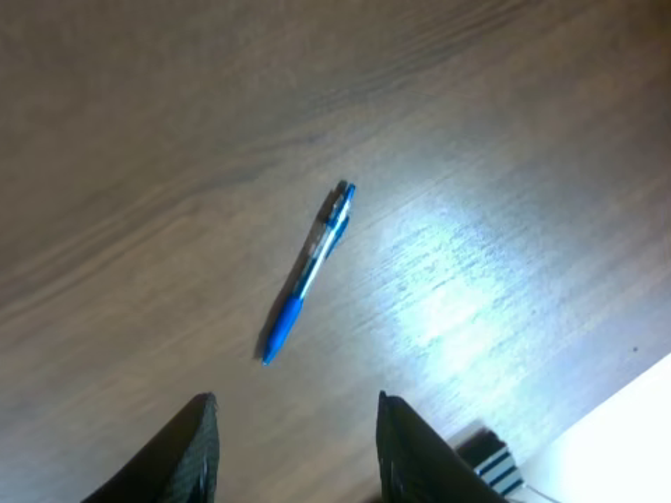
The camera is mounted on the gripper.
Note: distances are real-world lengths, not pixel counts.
how far is it pixel 619,301 to pixel 583,42

237 mm.

Calculate the distance from pixel 469,331 to pixel 413,210.

123 mm.

what's the real distance pixel 586,67 to pixel 17,389

476 mm.

What distance separates pixel 619,301 from the camera?

448 mm.

Could you estimate how far pixel 583,42 is from the camera?

363 mm.

How far does the camera sit from pixel 413,210?

348 mm.

Where along the depth axis is pixel 522,274, counting from the camera?

399 mm.

